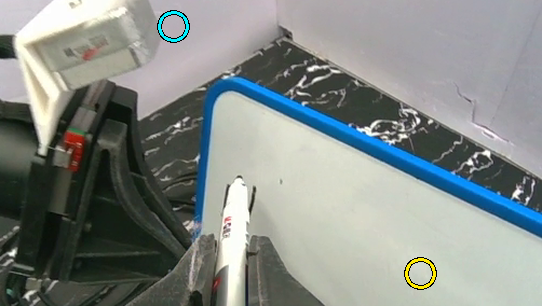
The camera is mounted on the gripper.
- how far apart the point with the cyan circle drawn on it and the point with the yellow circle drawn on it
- approximately 59.5 cm
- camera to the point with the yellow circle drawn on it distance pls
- approximately 18.7 cm
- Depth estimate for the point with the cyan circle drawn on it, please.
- approximately 69.6 cm
